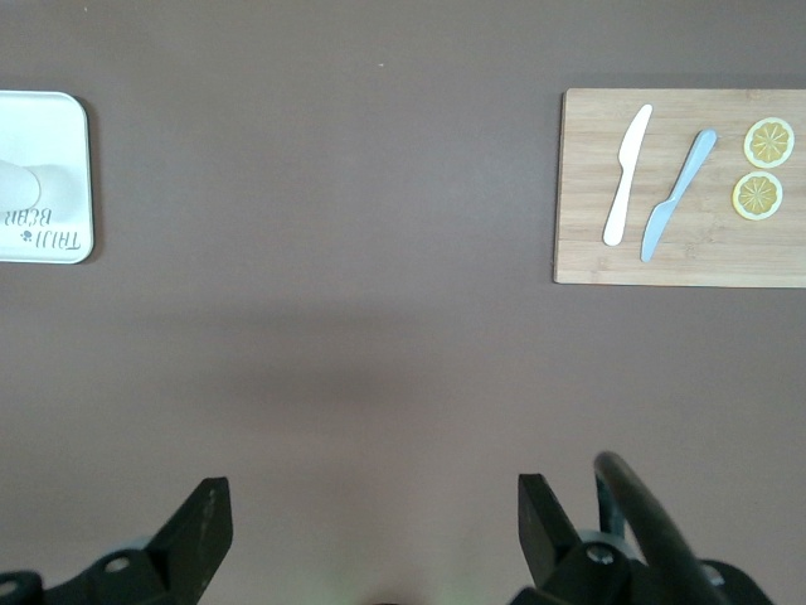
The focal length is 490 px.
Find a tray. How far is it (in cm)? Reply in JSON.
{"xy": [63, 125], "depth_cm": 63.2}
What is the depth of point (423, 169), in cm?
62.1
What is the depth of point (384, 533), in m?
0.690
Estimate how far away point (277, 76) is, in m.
0.615
